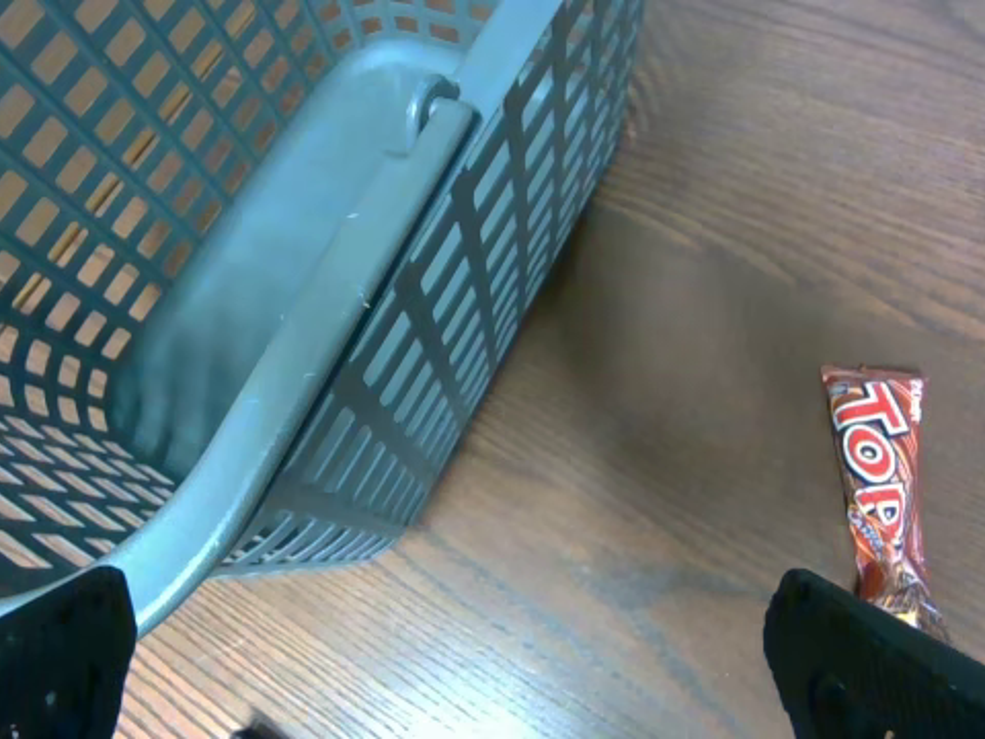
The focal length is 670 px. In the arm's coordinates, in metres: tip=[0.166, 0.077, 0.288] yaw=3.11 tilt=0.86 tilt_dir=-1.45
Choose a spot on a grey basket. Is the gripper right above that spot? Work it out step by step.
Grey basket: pixel (177, 222)
Spot straight below the gripper: (539, 636)
Error right in the picture ≈ -0.223 m
Error up in the picture ≈ 0.255 m
Picture right, in the arm's axes = (cos(yaw), sin(yaw)) = (cos(3.11), sin(3.11)) = (-1.000, 0.032)
Picture up, in the arm's axes = (-sin(yaw), cos(yaw)) = (-0.032, -1.000)
Move = error right · picture right + error up · picture up = -0.223 · (-1.000, 0.032) + 0.255 · (-0.032, -1.000) = (0.215, -0.262) m
Target = tip + move = (0.166, 0.077) + (0.215, -0.262) = (0.381, -0.185) m
Length of the move = √(0.215² + (-0.262)²) = 0.339 m
Lined up (within 0.02 m)? 0.339 ≥ 0.02, so no
